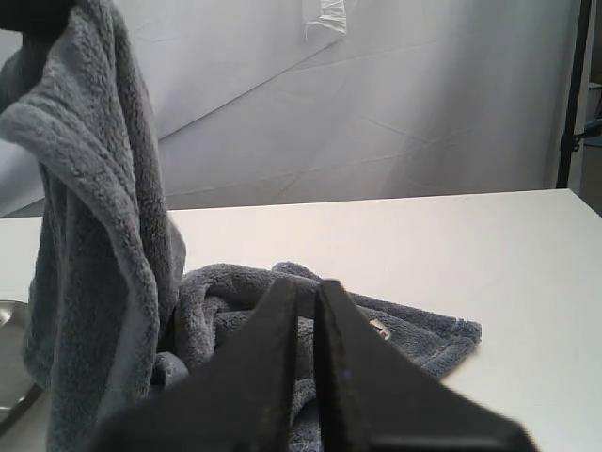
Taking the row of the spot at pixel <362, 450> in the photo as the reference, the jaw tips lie above it.
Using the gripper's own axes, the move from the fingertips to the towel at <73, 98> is 70 mm left, 55 mm up and 46 mm forward.
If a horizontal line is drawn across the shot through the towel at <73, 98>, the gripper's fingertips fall below it.
